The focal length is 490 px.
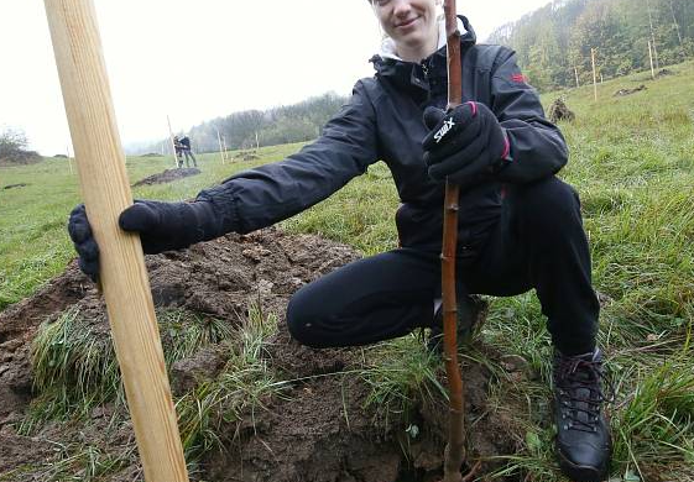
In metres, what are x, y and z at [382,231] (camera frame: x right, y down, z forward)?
(0.29, -0.08, 3.93)

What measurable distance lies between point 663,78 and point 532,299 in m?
21.3

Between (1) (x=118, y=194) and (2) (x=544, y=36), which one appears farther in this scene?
(2) (x=544, y=36)

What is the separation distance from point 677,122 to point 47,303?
26.4 ft

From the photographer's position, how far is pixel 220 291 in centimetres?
275

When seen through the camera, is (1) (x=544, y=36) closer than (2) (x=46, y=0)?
No

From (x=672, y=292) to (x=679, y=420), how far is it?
32.9 inches

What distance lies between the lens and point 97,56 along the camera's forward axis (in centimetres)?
116

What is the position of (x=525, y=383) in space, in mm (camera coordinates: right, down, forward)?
(693, 554, 1882)

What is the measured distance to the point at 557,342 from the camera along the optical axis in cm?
173

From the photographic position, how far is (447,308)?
1.27m

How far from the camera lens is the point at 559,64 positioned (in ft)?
114

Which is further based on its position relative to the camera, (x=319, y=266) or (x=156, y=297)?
(x=319, y=266)

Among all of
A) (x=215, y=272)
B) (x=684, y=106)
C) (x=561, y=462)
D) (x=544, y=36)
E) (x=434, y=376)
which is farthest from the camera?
(x=544, y=36)

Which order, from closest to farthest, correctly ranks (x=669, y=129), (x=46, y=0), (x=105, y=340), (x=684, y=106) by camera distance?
(x=46, y=0)
(x=105, y=340)
(x=669, y=129)
(x=684, y=106)

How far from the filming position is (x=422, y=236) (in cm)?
192

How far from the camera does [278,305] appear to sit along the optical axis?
8.65ft

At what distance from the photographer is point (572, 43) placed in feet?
125

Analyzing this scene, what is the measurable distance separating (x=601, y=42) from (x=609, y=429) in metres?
44.2

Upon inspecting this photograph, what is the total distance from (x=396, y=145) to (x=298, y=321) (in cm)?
79

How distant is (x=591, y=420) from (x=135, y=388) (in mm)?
1356

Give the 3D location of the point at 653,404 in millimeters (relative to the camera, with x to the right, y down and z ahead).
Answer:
(975, 520, 1527)

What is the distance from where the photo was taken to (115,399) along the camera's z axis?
2169 mm
